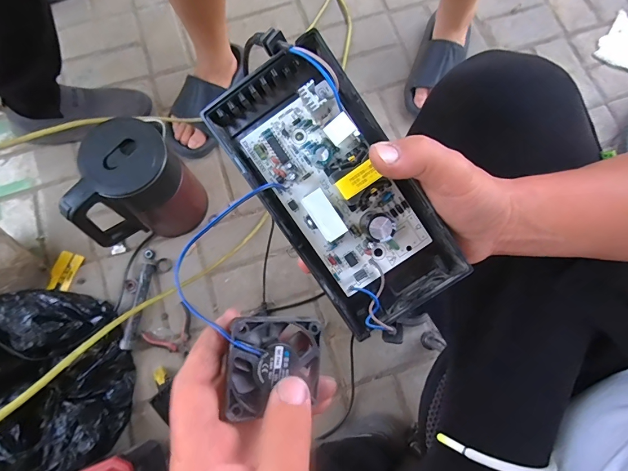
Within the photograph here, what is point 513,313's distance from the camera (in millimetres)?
321

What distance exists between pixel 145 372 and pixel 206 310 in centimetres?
15.5

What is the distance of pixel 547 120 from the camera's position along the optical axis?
0.316m

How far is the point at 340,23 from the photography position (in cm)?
85.9

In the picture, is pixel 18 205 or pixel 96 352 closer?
pixel 96 352

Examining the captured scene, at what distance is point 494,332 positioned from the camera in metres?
0.333

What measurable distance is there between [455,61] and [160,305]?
0.799 m

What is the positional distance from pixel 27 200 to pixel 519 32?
46.09 inches

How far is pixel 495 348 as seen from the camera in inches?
13.14

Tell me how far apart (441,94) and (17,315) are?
728mm

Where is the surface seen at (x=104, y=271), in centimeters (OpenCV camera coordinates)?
(-42.3, 7.3, 71.6)

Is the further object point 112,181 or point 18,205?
point 18,205

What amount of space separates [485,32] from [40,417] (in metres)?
1.223

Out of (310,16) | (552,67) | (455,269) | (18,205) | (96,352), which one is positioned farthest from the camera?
(310,16)

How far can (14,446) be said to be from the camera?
0.610 metres

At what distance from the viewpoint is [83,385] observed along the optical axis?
636 millimetres

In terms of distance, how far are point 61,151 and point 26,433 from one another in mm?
565

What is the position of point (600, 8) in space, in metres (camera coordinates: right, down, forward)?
(0.689, -0.545, 0.852)

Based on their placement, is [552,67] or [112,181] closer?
[552,67]

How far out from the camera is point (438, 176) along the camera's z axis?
0.199 metres

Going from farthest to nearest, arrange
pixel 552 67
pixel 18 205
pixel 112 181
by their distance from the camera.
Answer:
pixel 18 205 > pixel 112 181 > pixel 552 67

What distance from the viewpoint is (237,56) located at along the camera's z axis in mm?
807

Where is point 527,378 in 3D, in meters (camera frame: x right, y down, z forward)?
(0.193, 0.130, 0.321)
